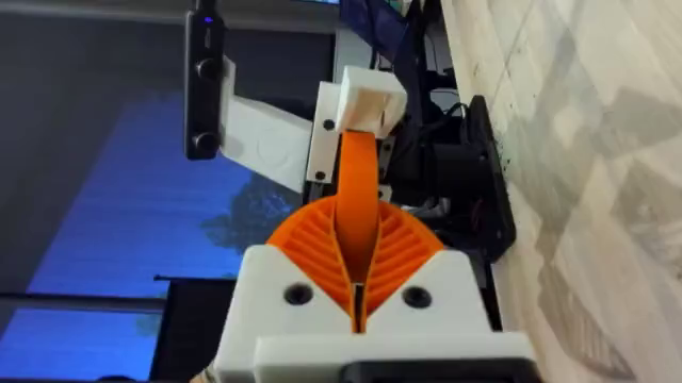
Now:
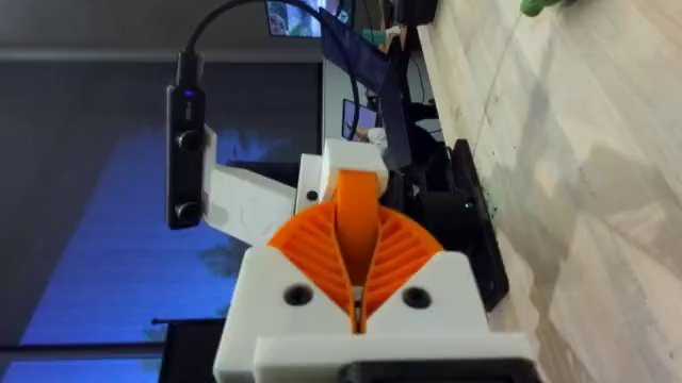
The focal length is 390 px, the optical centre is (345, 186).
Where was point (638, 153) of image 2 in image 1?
[668, 85]
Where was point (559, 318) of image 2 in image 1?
[566, 261]
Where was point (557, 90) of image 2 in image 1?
[586, 32]
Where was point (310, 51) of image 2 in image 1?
[324, 21]
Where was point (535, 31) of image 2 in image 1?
out of view
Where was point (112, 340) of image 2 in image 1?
[115, 294]
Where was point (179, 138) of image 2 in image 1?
[198, 67]
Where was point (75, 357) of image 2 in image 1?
[79, 308]
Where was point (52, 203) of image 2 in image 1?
[60, 157]
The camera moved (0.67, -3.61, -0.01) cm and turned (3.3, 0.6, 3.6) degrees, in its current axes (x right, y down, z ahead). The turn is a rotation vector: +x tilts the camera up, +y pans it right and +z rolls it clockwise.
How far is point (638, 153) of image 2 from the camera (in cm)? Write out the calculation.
In image 1: (668, 85)
Lens distortion: small
Without the rotation = (668, 85) rotated by (-3.3, -0.6, -3.6) degrees = (650, 90)
Disparity in y = 90 - 153 = -63 px
Pixels from centre = 90 - 186 = -96 px
Depth = (focal length * move down - pixels from centre * move ahead) / disparity = (390 * (-3.61) - (-96) * (-0.01)) / (-63) = (-1407.9 - 0.96) / (-63) = -1408.86 / (-63) = 22.4 cm
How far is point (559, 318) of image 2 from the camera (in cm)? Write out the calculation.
In image 1: (566, 261)
Lens distortion: small
Without the rotation = (566, 261) rotated by (-3.3, -0.6, -3.6) degrees = (568, 270)
Disparity in y = 270 - 318 = -48 px
Pixels from centre = 270 - 186 = 84 px
Depth = (focal length * move down - pixels from centre * move ahead) / disparity = (390 * (-3.61) - 84 * (-0.01)) / (-48) = (-1407.9 - (-0.84)) / (-48) = -1407.06 / (-48) = 29.3 cm
